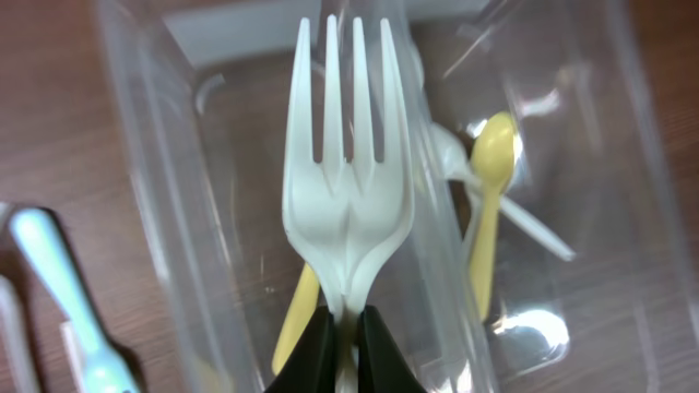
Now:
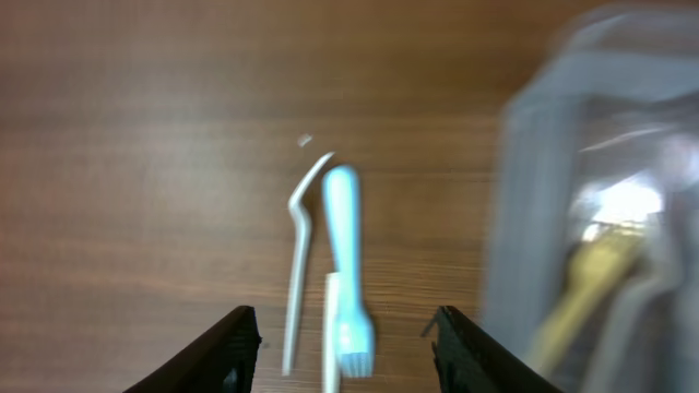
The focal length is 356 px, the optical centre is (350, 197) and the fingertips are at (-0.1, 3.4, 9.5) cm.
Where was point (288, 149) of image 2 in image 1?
out of view
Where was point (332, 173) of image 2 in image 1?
[18, 220]
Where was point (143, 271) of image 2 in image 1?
out of view
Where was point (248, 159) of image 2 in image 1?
out of view
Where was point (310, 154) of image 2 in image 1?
out of view
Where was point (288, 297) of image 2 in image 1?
[13, 375]
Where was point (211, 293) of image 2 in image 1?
out of view
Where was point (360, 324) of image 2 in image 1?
[114, 363]
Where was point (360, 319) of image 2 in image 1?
[112, 357]
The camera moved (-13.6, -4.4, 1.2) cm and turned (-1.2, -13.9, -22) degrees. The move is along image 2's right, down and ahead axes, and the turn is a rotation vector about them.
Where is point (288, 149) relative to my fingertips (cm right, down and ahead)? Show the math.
Match in image 1: out of view, so can't triangulate
Estimated depth: about 27.3 cm
Right of the camera = (x - centre x) * depth / focal length = (288 - 350) * 27.3 / 356 = -4.8 cm
Down from the camera = (y - centre y) * depth / focal length = (149 - 197) * 27.3 / 356 = -3.7 cm
From the fingertips = (right, down, depth) - fingertips = (-4.8, -3.7, 27.3) - (-0.1, 3.4, 9.5) = (-4.7, -7.1, 17.8) cm
Between the fingers? no
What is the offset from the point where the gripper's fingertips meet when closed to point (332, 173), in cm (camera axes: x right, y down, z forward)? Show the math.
Match in image 1: (18, 220)
Lens distortion: small
With the camera's turn undone = (18, 220) rotated by (1.2, 13.9, 22) degrees = (163, 118)
Shift in x = 163 - 332 = -169 px
Pixels from centre = 163 - 350 = -187 px
Depth = (focal length * move right - pixels from centre * move ahead) / shift = (356 * (-13.6) - (-187) * 1.2) / (-169) = (-4841.6 - (-224.4)) / (-169) = -4617.2 / (-169) = 27.3 cm
Right of the camera = (x - centre x) * depth / focal length = (332 - 350) * 27.3 / 356 = -1.4 cm
Down from the camera = (y - centre y) * depth / focal length = (173 - 197) * 27.3 / 356 = -1.8 cm
From the fingertips = (right, down, depth) - fingertips = (-1.4, -1.8, 27.3) - (-0.1, 3.4, 9.5) = (-1.3, -5.2, 17.8) cm
Between the fingers? no
